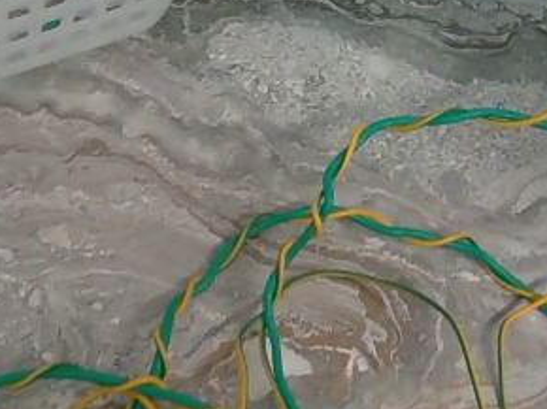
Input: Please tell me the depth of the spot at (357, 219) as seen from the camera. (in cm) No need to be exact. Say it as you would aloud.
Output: Twenty-five centimetres
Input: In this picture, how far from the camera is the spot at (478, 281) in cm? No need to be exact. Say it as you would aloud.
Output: Twenty-five centimetres
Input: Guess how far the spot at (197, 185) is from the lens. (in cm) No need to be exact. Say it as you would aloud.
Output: Twenty-four centimetres
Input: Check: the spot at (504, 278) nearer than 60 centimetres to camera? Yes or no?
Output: Yes
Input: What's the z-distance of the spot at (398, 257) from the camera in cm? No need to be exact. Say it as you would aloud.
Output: Twenty-five centimetres
